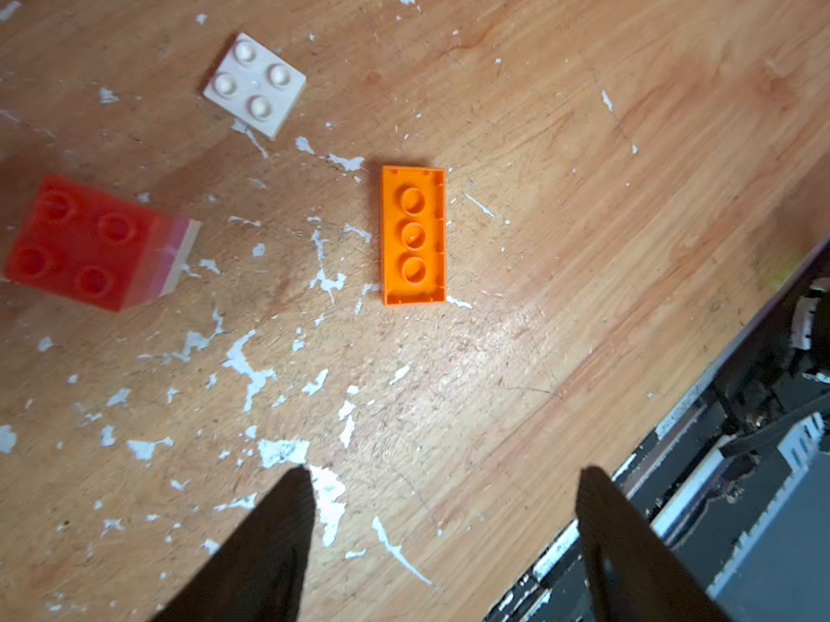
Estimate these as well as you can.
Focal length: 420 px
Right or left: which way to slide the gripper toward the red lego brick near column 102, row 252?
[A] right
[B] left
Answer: B
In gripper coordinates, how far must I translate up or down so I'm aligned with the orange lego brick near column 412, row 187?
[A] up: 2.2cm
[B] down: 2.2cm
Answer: A
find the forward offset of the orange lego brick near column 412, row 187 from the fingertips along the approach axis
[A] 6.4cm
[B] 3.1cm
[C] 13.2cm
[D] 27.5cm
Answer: C
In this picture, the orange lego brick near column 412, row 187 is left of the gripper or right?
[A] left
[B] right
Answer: A
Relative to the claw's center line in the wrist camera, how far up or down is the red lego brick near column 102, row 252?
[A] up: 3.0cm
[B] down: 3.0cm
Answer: A
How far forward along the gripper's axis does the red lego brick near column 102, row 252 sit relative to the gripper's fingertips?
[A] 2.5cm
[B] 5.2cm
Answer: B
